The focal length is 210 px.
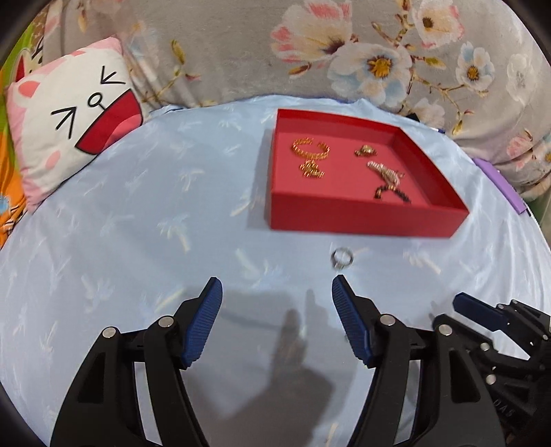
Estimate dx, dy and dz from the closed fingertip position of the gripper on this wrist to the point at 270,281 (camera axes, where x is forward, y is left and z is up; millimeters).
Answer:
(40, 4, -13)

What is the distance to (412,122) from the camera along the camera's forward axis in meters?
0.433

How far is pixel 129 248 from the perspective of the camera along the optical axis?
18.0 cm

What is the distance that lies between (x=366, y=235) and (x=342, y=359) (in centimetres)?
13.0

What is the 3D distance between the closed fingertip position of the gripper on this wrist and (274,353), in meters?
0.057

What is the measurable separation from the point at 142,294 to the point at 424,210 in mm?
277

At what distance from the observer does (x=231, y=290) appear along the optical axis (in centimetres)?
16.2

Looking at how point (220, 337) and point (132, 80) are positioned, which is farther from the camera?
point (132, 80)

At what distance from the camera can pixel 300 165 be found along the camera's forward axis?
0.293m

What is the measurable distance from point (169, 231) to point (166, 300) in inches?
3.06

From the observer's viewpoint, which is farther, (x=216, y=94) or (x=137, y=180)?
(x=216, y=94)

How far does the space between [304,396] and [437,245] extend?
0.223m

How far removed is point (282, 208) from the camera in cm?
18.6

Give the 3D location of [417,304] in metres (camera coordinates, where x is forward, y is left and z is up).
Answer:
(0.154, -0.131, -0.075)

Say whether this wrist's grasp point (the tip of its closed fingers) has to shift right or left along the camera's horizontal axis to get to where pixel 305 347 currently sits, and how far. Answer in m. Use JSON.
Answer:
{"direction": "right", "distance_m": 0.022}

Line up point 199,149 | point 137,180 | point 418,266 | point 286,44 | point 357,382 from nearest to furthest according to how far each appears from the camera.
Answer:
point 357,382, point 418,266, point 137,180, point 199,149, point 286,44

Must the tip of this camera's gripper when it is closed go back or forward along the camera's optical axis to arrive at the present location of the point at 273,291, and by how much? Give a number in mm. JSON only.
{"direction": "forward", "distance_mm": 34}

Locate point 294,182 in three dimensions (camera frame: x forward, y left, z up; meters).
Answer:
(0.264, -0.024, 0.051)

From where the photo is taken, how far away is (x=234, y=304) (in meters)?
0.154

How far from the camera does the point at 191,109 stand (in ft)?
1.379

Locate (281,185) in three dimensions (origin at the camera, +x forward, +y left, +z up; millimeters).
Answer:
(259, -7, 47)

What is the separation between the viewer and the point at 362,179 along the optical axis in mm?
281

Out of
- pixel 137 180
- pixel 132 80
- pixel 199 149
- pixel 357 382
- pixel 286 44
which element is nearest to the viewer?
pixel 357 382

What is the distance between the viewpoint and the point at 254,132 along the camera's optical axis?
0.352m

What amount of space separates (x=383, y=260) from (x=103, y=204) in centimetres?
35.3

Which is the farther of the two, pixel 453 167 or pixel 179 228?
pixel 453 167

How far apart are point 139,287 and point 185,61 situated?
49.4 centimetres
